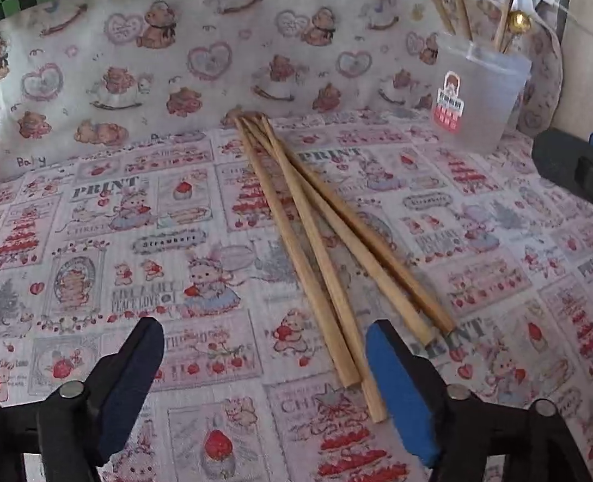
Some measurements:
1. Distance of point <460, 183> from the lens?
~24.3 cm
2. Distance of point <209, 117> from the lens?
~26.3 cm
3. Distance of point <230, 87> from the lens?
~24.7 cm
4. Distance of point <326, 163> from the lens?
~24.6 cm
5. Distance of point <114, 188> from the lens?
~21.2 cm
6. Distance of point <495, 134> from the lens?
~27.0 cm
